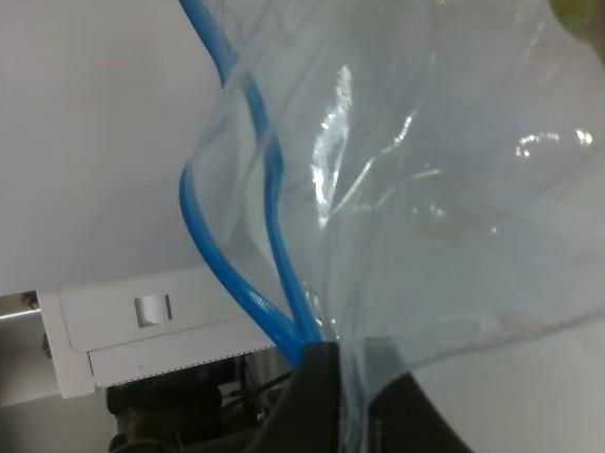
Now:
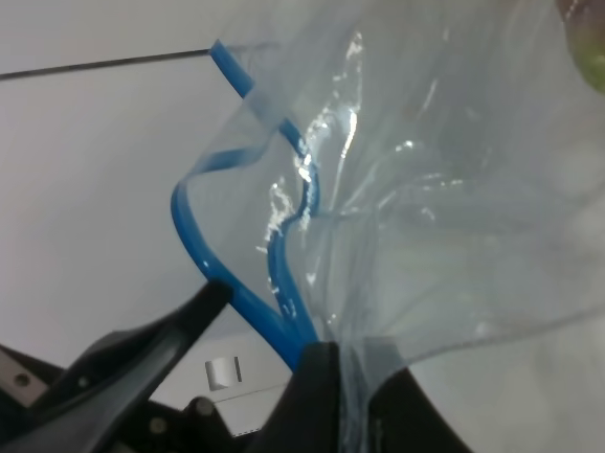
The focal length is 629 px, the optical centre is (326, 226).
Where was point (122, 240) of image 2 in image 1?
[45, 166]
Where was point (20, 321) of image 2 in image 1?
out of view
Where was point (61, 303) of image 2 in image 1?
out of view
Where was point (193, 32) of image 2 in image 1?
out of view
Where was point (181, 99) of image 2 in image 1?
[112, 17]
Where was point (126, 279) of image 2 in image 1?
[49, 208]
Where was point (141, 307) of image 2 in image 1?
[66, 238]
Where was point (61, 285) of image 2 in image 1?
out of view
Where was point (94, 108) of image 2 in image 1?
[16, 20]
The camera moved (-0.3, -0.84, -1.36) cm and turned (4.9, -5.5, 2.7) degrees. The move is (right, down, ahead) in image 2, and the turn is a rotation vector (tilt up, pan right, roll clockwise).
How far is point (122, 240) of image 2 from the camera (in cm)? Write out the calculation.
Match in image 1: (45, 166)
Lens distortion: small
Corrected for the turn = (45, 166) rotated by (-4.9, 5.5, -2.7) degrees = (114, 233)
Shift in x = 114 - 122 = -8 px, too small to triangulate
Estimated depth ~ 82.6 cm
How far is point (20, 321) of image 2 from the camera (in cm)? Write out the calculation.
Match in image 1: out of view, so can't triangulate
Estimated depth ~ 84.5 cm
